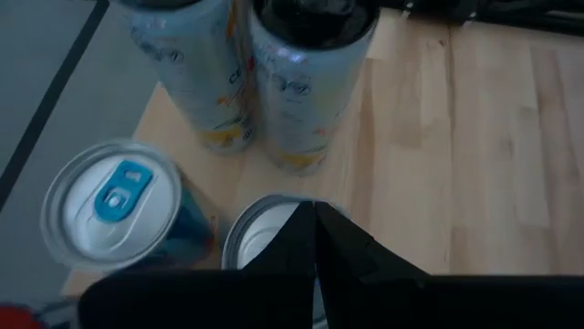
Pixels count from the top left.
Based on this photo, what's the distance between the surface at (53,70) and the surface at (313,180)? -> 175.1 cm.
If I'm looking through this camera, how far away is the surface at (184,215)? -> 11.8 cm.
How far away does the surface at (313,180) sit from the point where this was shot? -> 25.8 cm.
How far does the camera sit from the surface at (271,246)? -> 7.0 cm.
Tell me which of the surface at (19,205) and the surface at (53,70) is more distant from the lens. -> The surface at (53,70).
